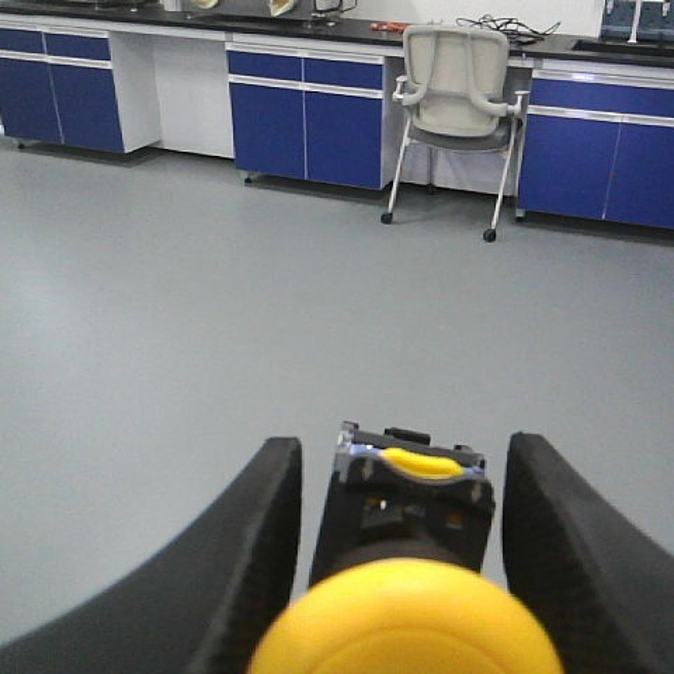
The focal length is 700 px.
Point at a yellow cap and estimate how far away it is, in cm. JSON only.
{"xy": [391, 617], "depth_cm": 7.0}
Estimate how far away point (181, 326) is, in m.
2.240
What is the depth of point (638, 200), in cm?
303.7
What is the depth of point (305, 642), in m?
0.064
